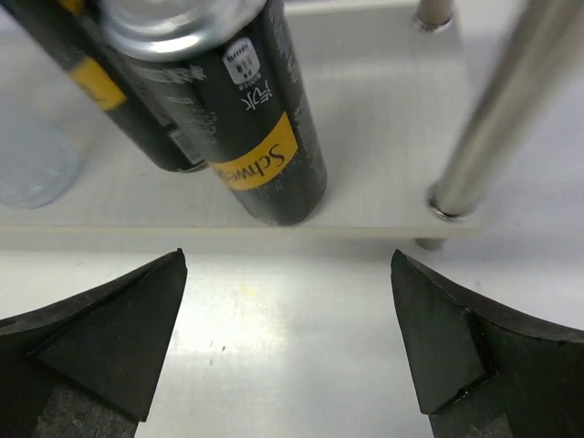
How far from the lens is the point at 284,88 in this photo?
0.131 metres

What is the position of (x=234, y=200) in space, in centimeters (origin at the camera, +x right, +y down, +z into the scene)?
(-4.4, -1.1, 24.2)

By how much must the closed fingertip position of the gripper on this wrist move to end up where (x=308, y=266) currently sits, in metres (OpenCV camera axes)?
(0.013, 0.021, 0.135)

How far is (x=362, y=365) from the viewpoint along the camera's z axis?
0.252 meters

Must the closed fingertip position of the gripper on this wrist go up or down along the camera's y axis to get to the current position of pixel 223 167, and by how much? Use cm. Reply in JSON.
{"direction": "up", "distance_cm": 4.0}

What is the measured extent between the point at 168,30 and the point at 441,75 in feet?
0.724

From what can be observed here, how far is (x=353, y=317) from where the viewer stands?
0.265m

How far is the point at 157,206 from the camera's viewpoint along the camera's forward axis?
24.9 centimetres

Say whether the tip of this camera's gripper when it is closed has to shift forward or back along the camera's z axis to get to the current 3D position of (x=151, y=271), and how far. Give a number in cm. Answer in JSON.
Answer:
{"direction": "back", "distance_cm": 3.0}

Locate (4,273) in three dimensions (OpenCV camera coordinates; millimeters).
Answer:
(-265, 50, 319)

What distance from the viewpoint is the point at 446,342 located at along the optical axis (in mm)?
90

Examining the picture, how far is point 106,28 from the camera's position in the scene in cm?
10.8

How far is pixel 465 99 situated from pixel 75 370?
266mm

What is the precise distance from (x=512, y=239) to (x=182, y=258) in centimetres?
24.4

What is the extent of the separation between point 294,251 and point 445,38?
0.665 ft

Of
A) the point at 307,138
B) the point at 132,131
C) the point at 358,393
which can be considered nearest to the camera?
the point at 307,138

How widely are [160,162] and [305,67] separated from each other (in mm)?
134

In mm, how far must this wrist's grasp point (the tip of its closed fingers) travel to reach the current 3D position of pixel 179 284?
44

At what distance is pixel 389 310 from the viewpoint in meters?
0.263

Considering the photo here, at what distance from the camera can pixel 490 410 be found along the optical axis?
0.071 meters

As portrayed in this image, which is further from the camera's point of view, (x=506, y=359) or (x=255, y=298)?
(x=255, y=298)

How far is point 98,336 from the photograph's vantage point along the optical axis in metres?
0.088

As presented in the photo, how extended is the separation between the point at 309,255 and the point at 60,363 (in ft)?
0.725

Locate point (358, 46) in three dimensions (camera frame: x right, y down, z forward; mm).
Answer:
(47, -136, 283)

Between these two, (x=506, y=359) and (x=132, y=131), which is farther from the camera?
(x=132, y=131)

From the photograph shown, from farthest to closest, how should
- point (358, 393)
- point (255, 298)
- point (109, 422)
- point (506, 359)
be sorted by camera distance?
point (255, 298) → point (358, 393) → point (109, 422) → point (506, 359)

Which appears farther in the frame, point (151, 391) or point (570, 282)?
point (570, 282)
